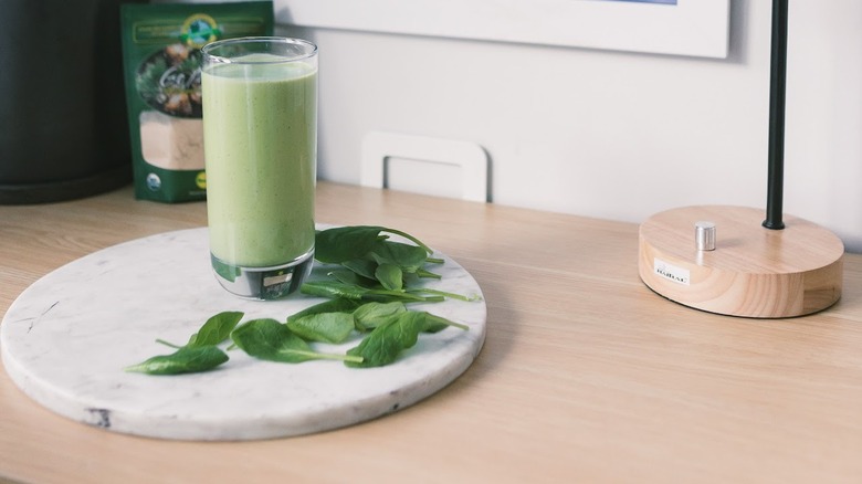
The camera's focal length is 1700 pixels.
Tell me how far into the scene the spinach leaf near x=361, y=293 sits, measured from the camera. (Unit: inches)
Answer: approx. 39.2 in
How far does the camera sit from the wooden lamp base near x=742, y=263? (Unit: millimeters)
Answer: approx. 1015 mm
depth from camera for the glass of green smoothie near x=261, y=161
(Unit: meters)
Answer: approx. 0.971 m
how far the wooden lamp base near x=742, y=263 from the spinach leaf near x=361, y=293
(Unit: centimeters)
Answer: approx. 22.7 cm
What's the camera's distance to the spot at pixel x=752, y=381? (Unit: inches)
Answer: approx. 37.0 in
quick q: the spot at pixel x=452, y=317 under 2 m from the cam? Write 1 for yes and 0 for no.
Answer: 1
